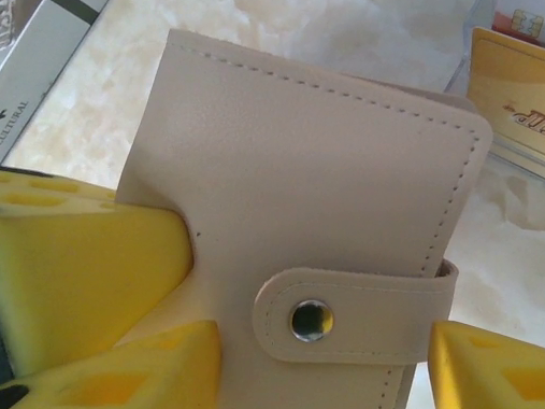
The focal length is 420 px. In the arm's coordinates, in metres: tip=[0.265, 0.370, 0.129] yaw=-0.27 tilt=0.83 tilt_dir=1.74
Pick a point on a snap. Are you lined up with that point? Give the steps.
Snap: at (311, 320)
Going straight down, the gripper lands at: (325, 342)
Offset right in the picture ≈ -0.001 m
Offset up in the picture ≈ 0.005 m
Picture right, in the arm's axes = (cos(yaw), sin(yaw)) = (cos(-0.27), sin(-0.27)) = (0.964, -0.267)
Picture up, in the arm's axes = (-sin(yaw), cos(yaw)) = (0.267, 0.964)
Move = offset right × picture right + offset up × picture up = -0.001 × (0.964, -0.267) + 0.005 × (0.267, 0.964) = (0.000, 0.005) m
Goal = tip + move = (0.265, 0.370) + (0.000, 0.005) = (0.265, 0.375) m
Length of the move = √(0.000² + 0.005²) = 0.005 m
Lined up (within 0.02 m)? 0.005 < 0.02, so yes
